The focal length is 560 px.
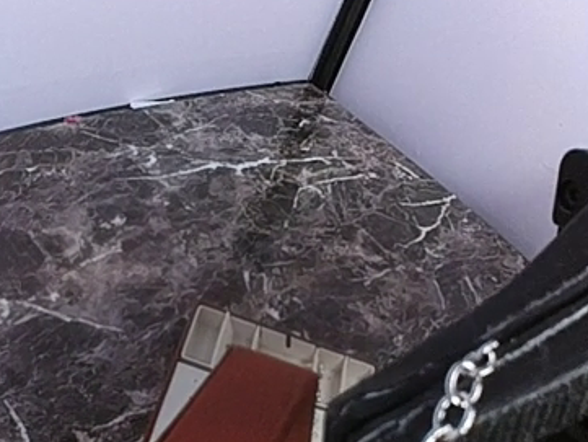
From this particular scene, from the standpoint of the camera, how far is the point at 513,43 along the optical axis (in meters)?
0.717

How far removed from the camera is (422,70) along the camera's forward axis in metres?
0.829

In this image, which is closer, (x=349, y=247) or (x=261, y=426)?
(x=261, y=426)

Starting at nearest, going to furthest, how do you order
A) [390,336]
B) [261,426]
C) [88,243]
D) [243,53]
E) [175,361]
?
[261,426] → [175,361] → [88,243] → [390,336] → [243,53]

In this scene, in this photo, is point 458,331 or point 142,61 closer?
point 458,331

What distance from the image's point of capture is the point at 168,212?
20.69 inches

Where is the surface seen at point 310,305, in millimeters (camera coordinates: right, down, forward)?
(15, 75, 495)

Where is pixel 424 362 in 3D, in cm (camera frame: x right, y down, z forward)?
(1.8, 1.9, 7.4)

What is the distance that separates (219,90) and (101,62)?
0.216 metres

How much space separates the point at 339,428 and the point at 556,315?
3.5 cm

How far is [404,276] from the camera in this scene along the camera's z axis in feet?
1.894

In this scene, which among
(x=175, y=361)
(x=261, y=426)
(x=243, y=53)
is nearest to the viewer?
(x=261, y=426)

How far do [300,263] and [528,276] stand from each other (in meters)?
0.453

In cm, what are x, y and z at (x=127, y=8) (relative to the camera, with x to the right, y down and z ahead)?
(-18.4, -24.3, 58.5)

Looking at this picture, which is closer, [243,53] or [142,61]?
[142,61]

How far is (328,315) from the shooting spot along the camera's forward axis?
1.617ft

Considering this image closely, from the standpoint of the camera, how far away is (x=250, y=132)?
69.3 centimetres

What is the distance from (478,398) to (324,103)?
793 mm

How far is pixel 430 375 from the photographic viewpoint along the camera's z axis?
7.3 centimetres

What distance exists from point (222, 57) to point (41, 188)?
34.9 centimetres

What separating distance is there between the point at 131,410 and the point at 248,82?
58.0 centimetres

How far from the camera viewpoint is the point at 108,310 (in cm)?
41.4

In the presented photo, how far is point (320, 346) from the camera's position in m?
0.461
